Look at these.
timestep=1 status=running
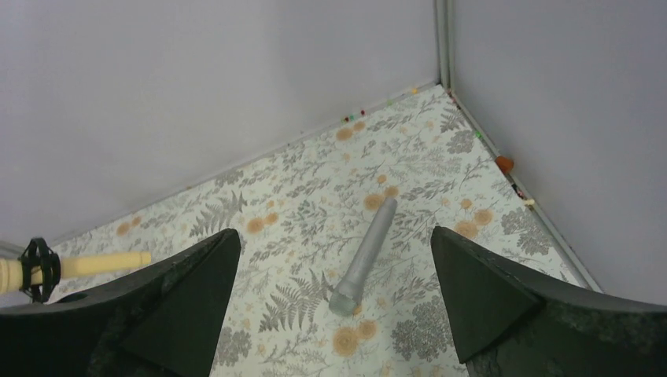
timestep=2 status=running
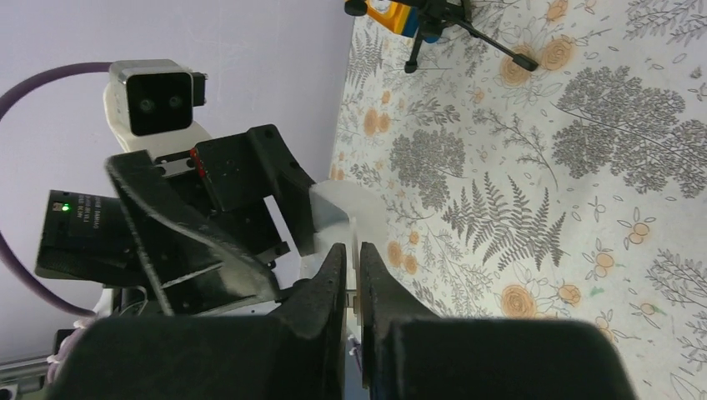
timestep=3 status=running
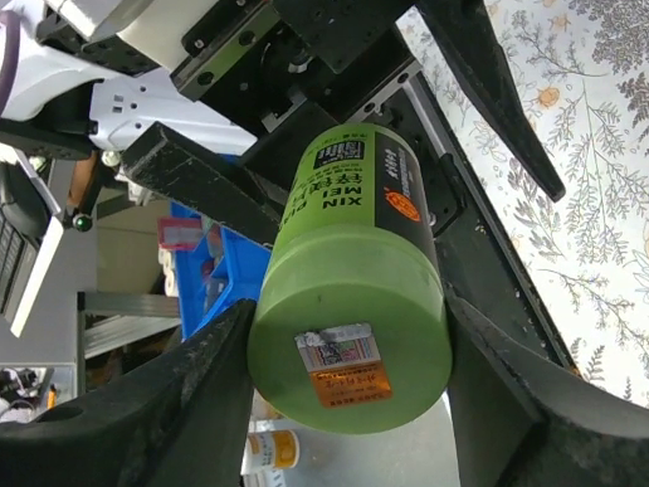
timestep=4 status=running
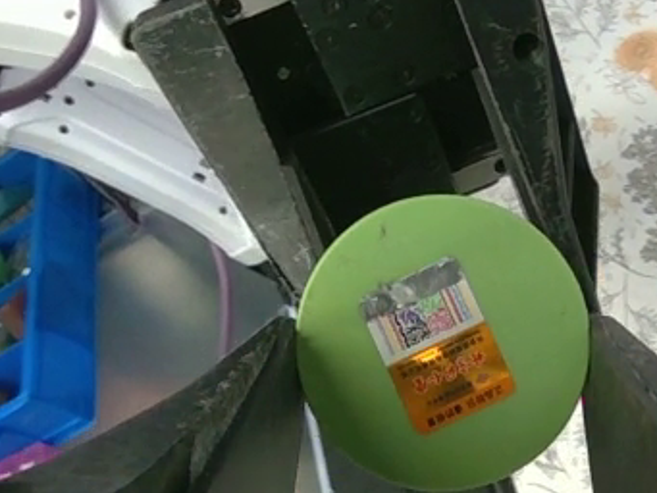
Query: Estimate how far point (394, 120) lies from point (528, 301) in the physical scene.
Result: 11.3 cm
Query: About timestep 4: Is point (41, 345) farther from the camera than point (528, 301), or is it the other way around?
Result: point (41, 345)
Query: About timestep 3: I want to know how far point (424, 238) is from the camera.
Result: 14.7 cm
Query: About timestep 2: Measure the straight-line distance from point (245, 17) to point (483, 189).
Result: 52.6 cm
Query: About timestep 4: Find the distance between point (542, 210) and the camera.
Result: 19.6 cm
